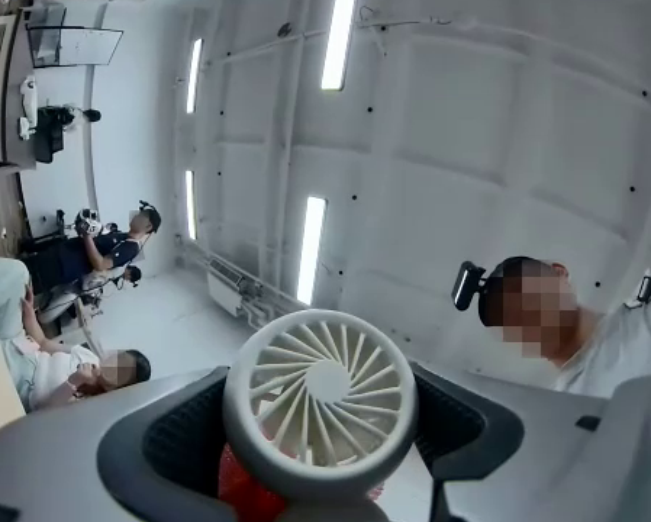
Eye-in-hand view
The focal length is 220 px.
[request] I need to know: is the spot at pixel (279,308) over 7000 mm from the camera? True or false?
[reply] False.
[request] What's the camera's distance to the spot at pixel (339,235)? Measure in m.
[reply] Around 3.030 m.
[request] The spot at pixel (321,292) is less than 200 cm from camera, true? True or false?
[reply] False.
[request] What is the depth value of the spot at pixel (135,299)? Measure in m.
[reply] 3.527 m.
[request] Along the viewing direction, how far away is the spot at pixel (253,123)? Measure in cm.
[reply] Depth: 300.5 cm.
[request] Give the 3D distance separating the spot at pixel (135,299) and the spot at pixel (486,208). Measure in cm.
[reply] Close to 590.9 cm.
